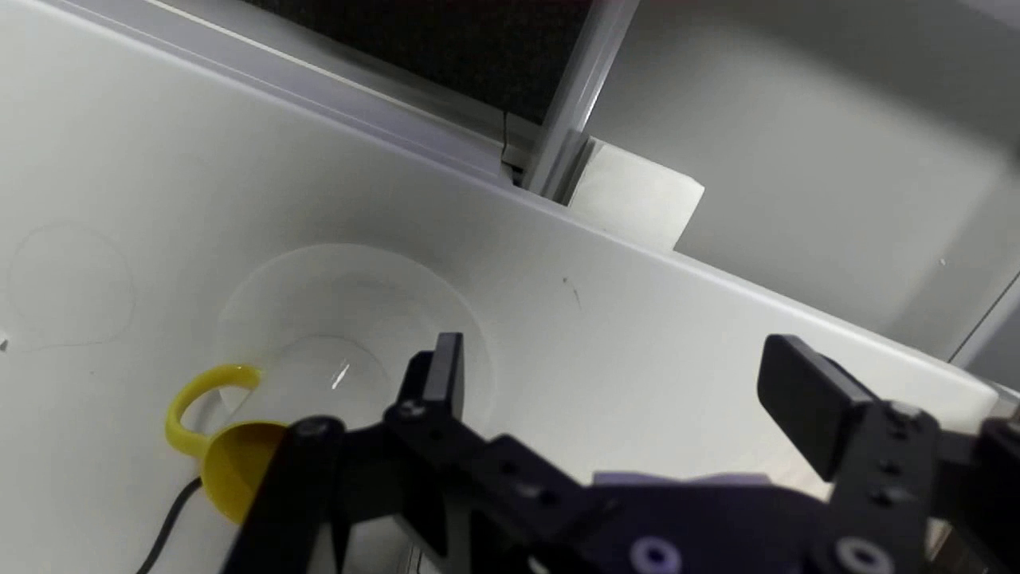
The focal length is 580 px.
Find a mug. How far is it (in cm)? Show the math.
Position in the image: (323, 379)
Endpoints: (199, 463), (358, 346)
Size in the image = sqrt((358 - 199)^2 + (463 - 346)^2) = 197 px
Real size: about 11.3 cm
Distance = focal length * real size / size in the image = 580 * 11.3 / 197 = 33.3 cm
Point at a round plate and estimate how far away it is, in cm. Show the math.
Position in the image: (348, 292)
Endpoints: (236, 290), (487, 352)
Size in the image = sqrt((487 - 236)^2 + (352 - 290)^2) = 259 px
Real size: about 16.5 cm
Distance = focal length * real size / size in the image = 580 * 16.5 / 259 = 36.9 cm
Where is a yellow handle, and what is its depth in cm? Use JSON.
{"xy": [228, 375], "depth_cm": 37.1}
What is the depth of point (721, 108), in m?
0.528
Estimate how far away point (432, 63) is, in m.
1.094
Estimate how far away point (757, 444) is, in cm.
41.7
